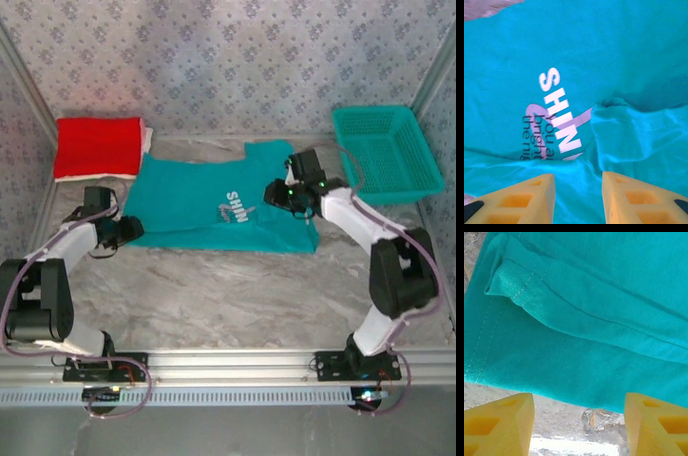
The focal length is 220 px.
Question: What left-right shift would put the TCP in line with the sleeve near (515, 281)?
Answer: left: 1.3 inches

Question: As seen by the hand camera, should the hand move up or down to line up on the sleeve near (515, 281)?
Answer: up

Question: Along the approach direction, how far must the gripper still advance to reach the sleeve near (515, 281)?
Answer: around 1.5 inches

